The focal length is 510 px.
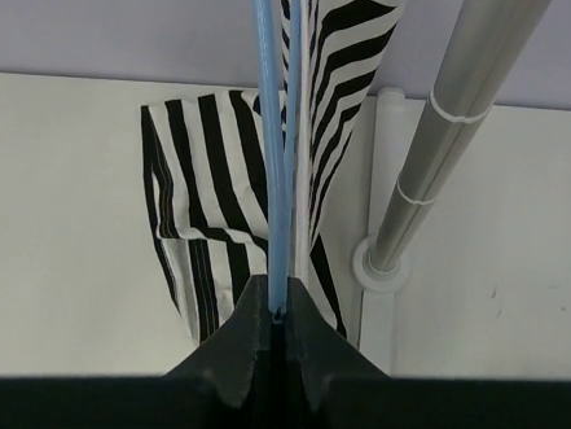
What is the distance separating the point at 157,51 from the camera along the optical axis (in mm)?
525

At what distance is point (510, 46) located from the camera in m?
0.135

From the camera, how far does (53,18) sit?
48.9cm

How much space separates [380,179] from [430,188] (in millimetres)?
281

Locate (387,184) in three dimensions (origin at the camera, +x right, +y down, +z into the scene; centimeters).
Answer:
(10.3, -3.0, 51.6)

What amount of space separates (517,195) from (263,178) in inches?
10.43

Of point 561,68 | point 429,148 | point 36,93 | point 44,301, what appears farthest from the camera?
point 36,93

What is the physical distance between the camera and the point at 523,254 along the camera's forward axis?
1.664ft

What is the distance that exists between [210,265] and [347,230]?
0.145 metres

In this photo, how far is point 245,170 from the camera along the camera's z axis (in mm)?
546

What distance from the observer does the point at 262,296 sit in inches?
4.86

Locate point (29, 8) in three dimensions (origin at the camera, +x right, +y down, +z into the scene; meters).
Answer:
(-0.243, -0.195, 0.476)

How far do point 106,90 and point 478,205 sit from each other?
0.432 metres

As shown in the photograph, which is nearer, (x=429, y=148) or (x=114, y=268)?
(x=429, y=148)

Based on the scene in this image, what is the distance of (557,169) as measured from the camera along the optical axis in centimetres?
53.0

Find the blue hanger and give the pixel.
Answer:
(263, 99)

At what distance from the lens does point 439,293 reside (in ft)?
1.643

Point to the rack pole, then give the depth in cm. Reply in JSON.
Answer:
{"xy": [473, 86], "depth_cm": 15.5}

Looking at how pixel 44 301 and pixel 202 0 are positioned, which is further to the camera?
pixel 44 301
